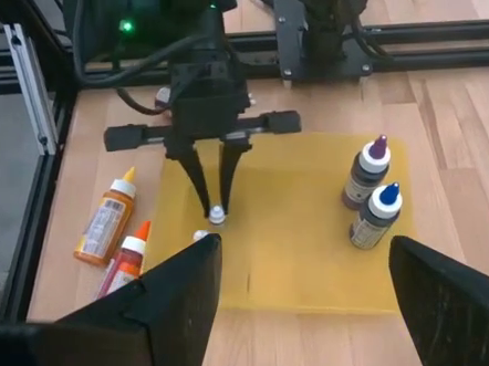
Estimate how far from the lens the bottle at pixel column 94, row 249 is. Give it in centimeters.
36.8
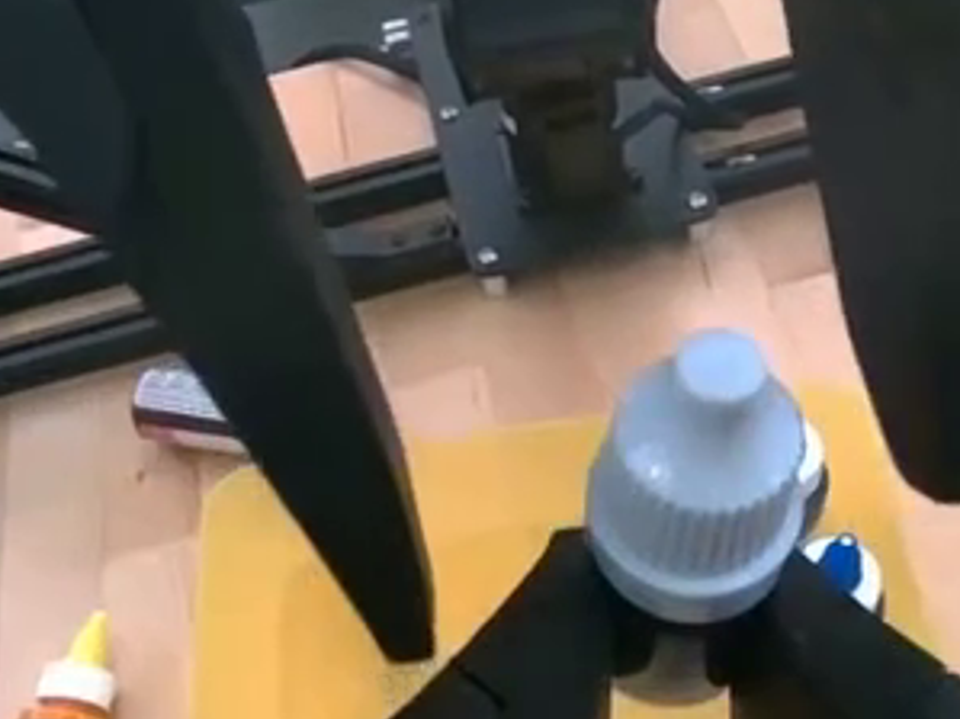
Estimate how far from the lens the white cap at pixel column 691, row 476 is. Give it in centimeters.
8.0
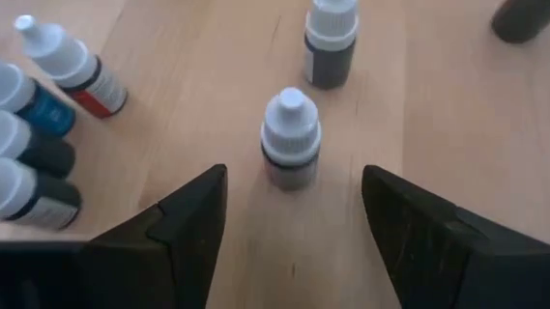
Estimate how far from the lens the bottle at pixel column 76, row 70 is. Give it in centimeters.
10.7
